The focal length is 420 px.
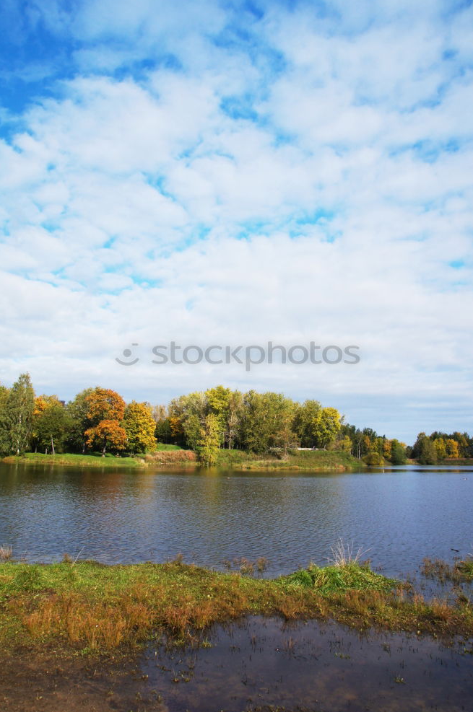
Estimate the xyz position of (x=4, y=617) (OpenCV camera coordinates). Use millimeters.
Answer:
(-6904, 7849, 12511)

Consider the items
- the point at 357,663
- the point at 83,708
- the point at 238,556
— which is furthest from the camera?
the point at 238,556

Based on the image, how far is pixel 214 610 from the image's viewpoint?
14.0 metres

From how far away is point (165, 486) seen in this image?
54.6 meters

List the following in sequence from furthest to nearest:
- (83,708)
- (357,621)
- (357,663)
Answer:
(357,621)
(357,663)
(83,708)

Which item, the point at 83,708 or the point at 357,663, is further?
the point at 357,663

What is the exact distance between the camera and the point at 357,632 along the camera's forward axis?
13.0 meters

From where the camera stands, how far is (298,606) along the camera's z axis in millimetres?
14600

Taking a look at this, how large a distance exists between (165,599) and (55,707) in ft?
19.9

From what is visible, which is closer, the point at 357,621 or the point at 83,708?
the point at 83,708

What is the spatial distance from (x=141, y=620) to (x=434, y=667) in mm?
8209

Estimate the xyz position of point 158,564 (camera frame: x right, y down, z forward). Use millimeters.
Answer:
(-3674, 9928, 19780)

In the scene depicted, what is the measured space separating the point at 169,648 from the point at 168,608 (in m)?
1.94

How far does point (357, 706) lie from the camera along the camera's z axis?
924 centimetres

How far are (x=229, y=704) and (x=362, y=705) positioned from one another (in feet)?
9.77

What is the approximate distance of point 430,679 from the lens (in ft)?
34.1

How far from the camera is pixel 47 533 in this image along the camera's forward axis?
26.4 metres

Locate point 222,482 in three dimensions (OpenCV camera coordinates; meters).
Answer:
(-2.05, 19.14, 62.61)

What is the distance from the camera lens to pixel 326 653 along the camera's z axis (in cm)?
1158

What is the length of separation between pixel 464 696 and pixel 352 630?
3.78 meters

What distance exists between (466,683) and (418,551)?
16.2 metres

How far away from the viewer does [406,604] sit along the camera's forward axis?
48.8ft

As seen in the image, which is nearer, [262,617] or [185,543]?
[262,617]
